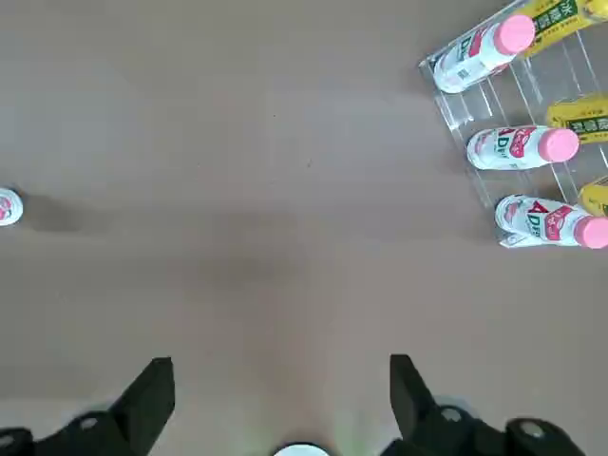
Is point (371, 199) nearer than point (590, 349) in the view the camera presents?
Yes

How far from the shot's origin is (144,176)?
2.089 feet

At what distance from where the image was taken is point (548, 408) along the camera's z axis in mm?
710

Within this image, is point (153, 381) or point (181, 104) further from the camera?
point (181, 104)

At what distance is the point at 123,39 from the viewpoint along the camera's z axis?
23.45 inches

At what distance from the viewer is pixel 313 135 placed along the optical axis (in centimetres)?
62.1

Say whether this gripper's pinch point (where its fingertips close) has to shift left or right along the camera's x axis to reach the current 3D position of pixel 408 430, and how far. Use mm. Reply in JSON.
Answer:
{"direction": "right", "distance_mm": 40}

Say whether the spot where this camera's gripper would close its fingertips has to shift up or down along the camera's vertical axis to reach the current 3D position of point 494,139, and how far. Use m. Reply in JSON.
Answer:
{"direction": "up", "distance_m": 0.186}

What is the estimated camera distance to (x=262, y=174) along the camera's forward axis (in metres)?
0.634

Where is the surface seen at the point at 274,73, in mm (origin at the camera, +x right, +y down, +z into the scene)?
(-52, -257, 603)

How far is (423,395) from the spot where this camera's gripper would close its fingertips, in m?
0.065

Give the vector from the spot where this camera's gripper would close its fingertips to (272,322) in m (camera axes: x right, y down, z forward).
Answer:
(-0.053, 0.118, 0.529)

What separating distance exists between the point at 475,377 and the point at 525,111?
19.33 inches

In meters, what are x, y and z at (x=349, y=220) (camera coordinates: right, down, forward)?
(0.077, -0.015, 0.648)

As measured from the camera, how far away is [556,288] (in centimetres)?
66.5

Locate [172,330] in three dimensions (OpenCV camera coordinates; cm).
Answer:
(-25.1, 18.9, 69.1)

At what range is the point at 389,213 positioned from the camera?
644mm

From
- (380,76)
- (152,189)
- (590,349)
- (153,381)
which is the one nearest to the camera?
(153,381)

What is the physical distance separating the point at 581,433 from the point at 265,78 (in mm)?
897

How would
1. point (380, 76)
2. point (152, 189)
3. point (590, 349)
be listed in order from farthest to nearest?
point (590, 349)
point (152, 189)
point (380, 76)

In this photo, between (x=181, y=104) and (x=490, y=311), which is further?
(x=490, y=311)

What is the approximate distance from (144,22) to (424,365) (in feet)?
2.544

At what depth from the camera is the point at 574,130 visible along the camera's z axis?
1.550 ft

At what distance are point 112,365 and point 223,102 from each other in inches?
21.23

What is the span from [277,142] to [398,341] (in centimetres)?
42.5

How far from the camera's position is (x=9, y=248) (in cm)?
66.4

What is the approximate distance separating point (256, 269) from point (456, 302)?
370mm
